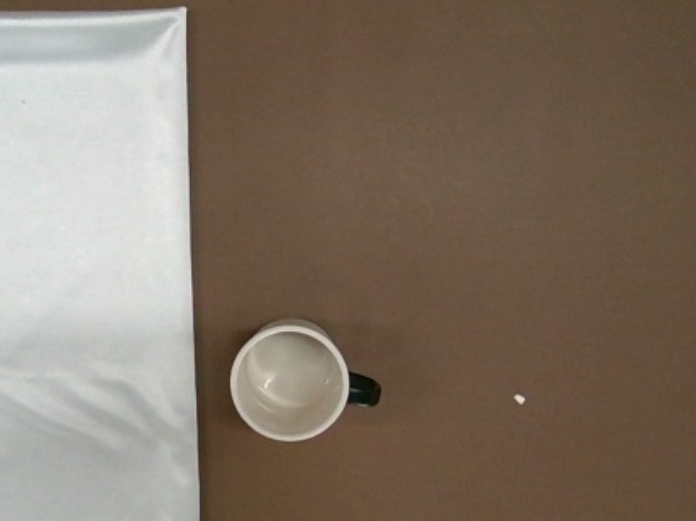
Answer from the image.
- camera to the white mug distance pls
Give it in cm. Round it. Digits only.
= 60
- What is the Euclidean distance between the surface at (280,291) and the surface at (198,27)? Give it in cm. Round it. Digits only.
= 25
- What's the distance to the small white crumb from the camera position? Give it in cm. Round it. Digits only.
= 62
